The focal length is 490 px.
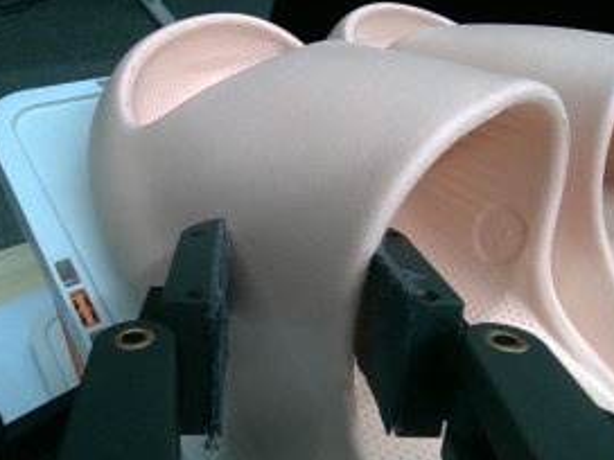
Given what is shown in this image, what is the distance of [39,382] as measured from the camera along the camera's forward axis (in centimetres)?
26.9

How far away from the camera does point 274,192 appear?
0.09 m

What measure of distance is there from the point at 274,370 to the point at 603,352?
11.2 cm

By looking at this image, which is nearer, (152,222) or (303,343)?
(303,343)

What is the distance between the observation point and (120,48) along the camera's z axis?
1.66 metres

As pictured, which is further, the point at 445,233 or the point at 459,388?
the point at 445,233

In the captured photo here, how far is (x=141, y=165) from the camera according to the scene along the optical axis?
124 millimetres

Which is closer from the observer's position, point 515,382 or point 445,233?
point 515,382

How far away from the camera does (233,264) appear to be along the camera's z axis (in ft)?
0.31

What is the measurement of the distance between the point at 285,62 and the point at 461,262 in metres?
0.08

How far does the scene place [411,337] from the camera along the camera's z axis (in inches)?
2.85

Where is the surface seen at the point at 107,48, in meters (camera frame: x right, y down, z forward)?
(-0.700, -0.639, 1.631)

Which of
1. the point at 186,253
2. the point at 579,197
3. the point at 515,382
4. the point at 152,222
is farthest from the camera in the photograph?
the point at 579,197

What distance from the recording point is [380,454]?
3.59 inches

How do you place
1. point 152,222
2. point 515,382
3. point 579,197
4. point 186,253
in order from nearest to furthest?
1. point 515,382
2. point 186,253
3. point 152,222
4. point 579,197

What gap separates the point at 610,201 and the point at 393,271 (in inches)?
6.48

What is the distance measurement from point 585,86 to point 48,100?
180 mm

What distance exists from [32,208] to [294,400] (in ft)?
0.35

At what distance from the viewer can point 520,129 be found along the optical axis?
0.13 m

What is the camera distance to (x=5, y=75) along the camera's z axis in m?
1.39

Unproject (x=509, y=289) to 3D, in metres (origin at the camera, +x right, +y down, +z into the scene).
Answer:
(0.055, 0.017, 0.143)

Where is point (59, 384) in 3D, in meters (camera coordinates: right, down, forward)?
(-0.141, 0.088, 0.263)

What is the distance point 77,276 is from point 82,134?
65mm
